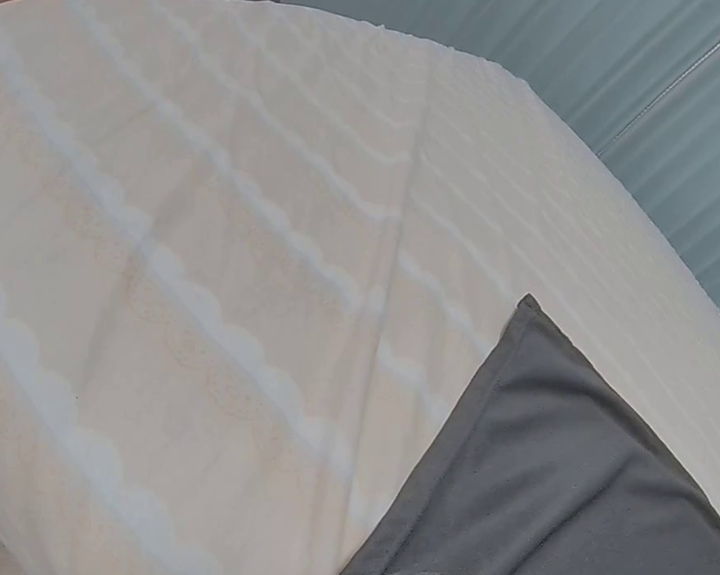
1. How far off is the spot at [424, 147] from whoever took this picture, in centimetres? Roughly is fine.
45 centimetres
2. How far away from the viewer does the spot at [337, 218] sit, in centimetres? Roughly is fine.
29 centimetres
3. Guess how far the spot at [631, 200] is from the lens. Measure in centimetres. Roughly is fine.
108 centimetres
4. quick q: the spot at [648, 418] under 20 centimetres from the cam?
no
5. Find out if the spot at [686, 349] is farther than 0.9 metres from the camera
no
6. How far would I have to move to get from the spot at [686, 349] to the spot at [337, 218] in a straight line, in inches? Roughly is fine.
24 inches
